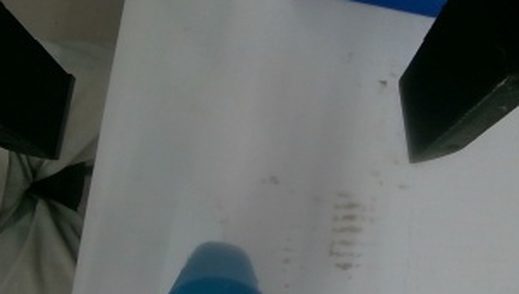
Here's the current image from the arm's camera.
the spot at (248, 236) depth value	0.340 metres
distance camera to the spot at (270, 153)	0.350 metres
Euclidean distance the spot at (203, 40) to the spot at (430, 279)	0.314 metres
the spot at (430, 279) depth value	0.346 metres
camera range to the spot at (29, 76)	0.086 metres
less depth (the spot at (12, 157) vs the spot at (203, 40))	the spot at (203, 40)
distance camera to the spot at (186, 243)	0.337 metres
